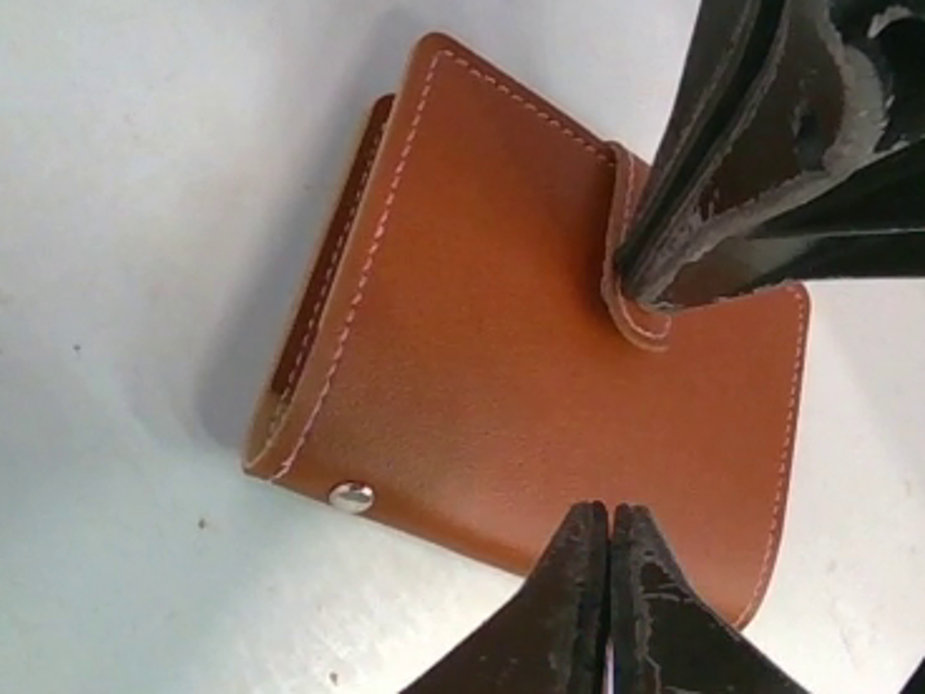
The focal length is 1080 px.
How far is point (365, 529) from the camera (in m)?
0.182
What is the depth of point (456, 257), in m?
0.181
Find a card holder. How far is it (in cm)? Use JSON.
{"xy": [486, 398], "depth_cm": 18.2}
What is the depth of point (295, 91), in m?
0.181
